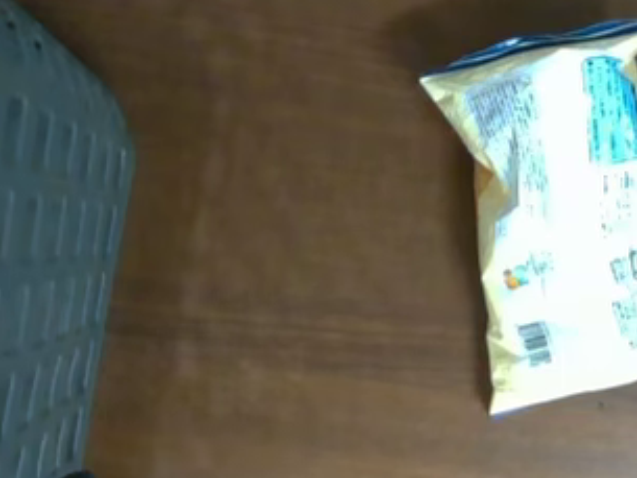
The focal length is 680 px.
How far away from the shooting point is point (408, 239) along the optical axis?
414 millimetres

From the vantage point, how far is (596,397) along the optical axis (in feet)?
1.29

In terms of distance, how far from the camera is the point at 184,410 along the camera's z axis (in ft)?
1.41

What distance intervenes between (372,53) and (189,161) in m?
0.13

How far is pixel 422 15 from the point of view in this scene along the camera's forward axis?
0.42 m

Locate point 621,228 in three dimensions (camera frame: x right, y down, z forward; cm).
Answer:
(17.1, -0.6, 36.2)

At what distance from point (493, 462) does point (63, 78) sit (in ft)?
1.02

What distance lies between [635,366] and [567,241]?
8.4cm

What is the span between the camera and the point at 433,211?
0.41 metres

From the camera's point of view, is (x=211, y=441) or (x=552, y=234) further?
(x=211, y=441)

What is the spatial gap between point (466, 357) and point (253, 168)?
6.87 inches

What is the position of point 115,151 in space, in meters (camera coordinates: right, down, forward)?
(-0.108, -0.048, 0.403)

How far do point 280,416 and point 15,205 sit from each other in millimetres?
202

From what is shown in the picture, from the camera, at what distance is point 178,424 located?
16.95 inches

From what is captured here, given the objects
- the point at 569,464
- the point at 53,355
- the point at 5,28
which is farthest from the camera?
the point at 569,464

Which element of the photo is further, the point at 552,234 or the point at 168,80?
the point at 168,80

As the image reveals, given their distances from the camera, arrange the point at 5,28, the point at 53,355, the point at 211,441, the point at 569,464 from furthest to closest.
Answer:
the point at 211,441, the point at 569,464, the point at 53,355, the point at 5,28

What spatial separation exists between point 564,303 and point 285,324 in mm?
169

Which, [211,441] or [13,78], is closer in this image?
[13,78]

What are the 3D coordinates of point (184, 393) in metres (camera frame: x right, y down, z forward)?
(-0.079, 0.094, 0.431)

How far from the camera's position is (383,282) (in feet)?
1.36

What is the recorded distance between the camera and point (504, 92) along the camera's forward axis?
36.1 centimetres

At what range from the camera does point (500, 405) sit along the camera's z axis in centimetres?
38.0
